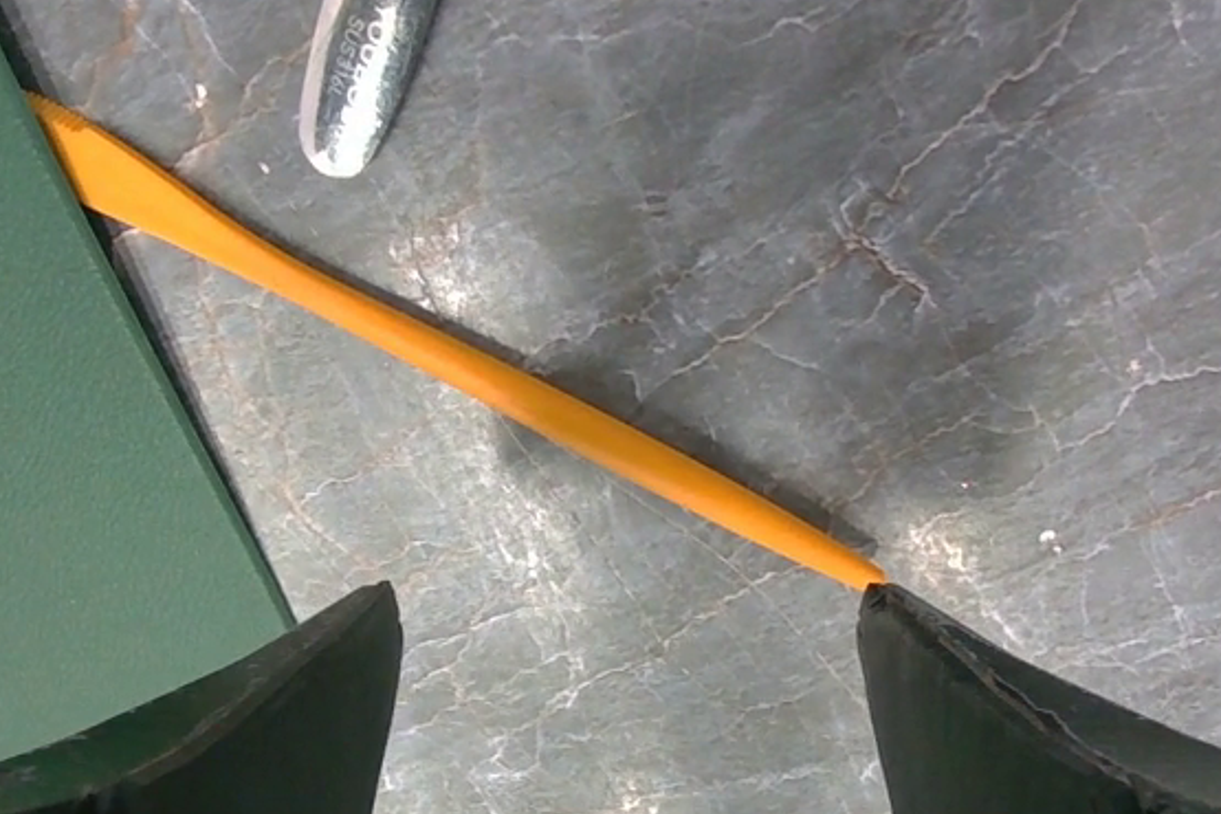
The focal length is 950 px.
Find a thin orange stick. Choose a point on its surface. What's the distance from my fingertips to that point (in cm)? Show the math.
Where the fingertips would meet: pixel (627, 605), depth ≈ 15.0 cm
Thin orange stick: pixel (126, 188), depth ≈ 16.0 cm
Ahead = object depth - fingertip depth = 16.0 - 15.0 = 1.0 cm
Right of the fingertips ≈ -8.5 cm
Down from the fingertips ≈ -6.9 cm
Straight-line distance = √(ahead² + right² + down²) = √(1.0² + (-8.5)² + (-6.9)²) = 11.0 cm
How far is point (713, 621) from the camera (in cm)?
18.3
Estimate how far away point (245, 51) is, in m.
0.149
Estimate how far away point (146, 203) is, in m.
0.161
